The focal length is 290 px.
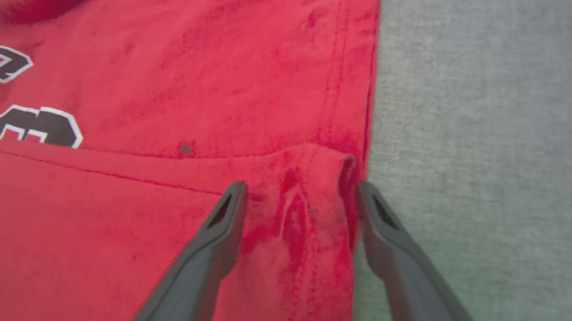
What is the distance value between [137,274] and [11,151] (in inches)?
4.29

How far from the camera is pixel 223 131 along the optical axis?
0.428ft

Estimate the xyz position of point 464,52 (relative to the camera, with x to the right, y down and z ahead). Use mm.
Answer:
(77, -47, 120)

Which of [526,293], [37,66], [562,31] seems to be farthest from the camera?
[37,66]

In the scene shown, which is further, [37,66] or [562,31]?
[37,66]

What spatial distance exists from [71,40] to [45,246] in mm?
132

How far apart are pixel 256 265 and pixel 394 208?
5.5cm

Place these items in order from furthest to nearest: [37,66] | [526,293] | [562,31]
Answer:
[37,66] → [562,31] → [526,293]

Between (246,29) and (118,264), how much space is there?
126 millimetres

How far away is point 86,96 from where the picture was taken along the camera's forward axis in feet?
0.517

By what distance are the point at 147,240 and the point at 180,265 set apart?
0.188 feet

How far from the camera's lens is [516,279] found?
8.6 centimetres

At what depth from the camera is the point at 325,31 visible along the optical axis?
0.449ft

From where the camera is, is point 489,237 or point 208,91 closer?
point 489,237

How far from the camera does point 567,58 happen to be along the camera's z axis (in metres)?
0.110

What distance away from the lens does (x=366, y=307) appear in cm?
9.5

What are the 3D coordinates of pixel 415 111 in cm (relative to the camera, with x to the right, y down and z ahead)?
(5.3, -2.0, 11.4)

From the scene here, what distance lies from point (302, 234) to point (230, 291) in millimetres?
35

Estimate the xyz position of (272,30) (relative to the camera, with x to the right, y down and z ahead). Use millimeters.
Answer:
(-7, -65, 144)

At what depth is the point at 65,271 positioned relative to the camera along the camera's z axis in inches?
4.87

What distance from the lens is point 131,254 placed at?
0.120 meters

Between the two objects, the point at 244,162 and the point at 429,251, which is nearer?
the point at 429,251

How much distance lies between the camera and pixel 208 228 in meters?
0.085
